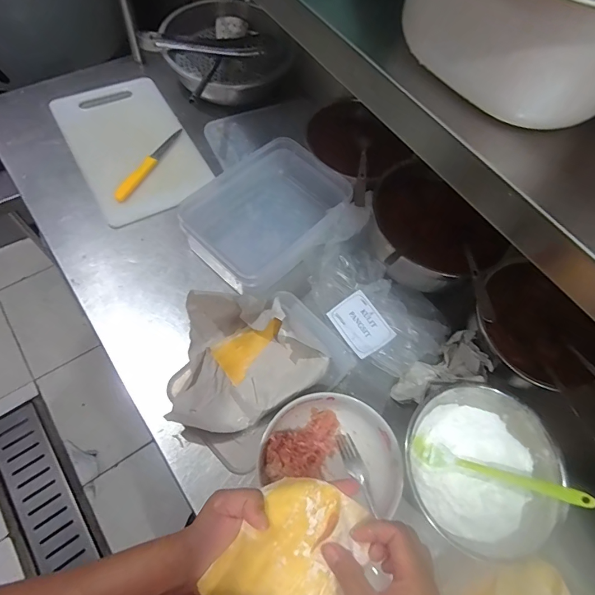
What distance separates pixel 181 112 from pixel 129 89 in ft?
0.394

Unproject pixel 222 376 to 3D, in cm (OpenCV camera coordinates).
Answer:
(-10.5, 10.9, 54.5)

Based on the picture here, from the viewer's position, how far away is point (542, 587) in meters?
0.446

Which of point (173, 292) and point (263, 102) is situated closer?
point (173, 292)

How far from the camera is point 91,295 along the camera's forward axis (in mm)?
588

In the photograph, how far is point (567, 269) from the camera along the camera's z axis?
0.488 metres

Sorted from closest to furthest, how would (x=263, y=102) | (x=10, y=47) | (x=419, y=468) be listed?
(x=419, y=468)
(x=263, y=102)
(x=10, y=47)

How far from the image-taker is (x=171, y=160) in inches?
27.70

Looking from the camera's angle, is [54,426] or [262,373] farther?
[54,426]

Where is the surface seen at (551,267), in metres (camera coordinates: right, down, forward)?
(0.324, -0.038, 0.502)

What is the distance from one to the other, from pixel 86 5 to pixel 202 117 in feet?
1.361

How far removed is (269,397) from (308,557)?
0.714 feet

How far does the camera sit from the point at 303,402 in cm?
49.5

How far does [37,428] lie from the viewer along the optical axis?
1245mm

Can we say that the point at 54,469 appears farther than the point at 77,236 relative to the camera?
Yes

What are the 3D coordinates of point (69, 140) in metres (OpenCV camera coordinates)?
(-0.412, -0.283, 0.709)

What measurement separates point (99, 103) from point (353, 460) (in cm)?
76.8

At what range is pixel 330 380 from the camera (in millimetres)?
561

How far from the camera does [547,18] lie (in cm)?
20.8

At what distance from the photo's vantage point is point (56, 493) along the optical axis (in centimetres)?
116.9

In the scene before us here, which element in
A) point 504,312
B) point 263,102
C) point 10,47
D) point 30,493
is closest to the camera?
point 504,312

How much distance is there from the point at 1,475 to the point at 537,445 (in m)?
1.413

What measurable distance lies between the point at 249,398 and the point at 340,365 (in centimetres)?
14.3
